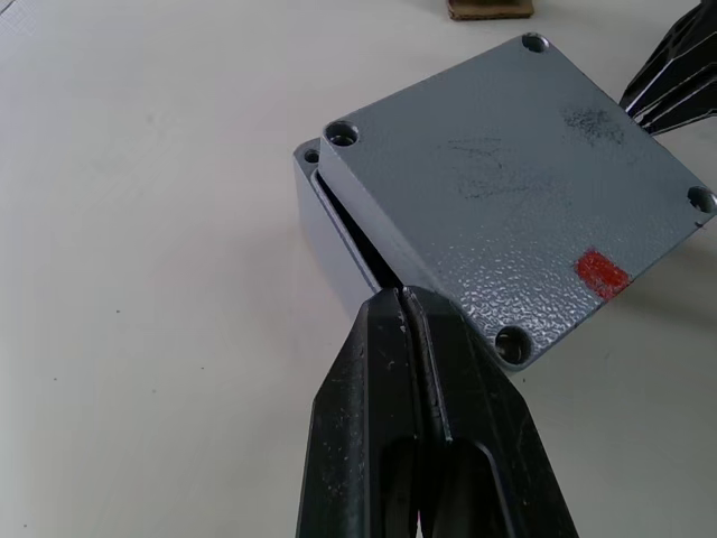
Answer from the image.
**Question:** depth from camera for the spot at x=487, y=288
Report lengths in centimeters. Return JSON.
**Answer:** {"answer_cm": 9.3}

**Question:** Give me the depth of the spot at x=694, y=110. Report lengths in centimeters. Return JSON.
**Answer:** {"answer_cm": 13.3}

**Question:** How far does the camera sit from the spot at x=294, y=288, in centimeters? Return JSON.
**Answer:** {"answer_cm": 14.9}

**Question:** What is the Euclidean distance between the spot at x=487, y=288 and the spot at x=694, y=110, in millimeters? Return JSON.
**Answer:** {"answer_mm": 100}

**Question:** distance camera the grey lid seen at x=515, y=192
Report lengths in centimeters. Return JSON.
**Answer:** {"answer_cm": 10.3}

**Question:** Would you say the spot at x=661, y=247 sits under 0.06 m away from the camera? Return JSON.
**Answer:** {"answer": false}

